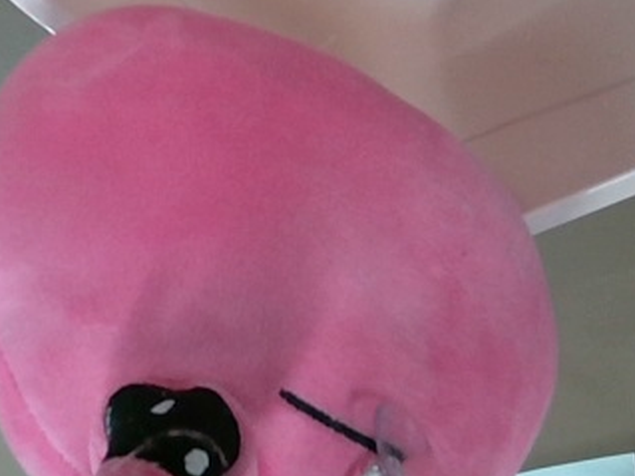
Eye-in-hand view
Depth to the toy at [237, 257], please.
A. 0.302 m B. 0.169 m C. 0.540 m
B. 0.169 m
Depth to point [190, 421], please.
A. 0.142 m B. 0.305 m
A. 0.142 m
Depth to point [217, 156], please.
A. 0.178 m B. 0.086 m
A. 0.178 m
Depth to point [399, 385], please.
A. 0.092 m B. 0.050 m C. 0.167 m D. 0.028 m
C. 0.167 m
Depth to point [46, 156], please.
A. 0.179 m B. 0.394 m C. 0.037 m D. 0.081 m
A. 0.179 m
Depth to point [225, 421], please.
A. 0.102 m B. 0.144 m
B. 0.144 m
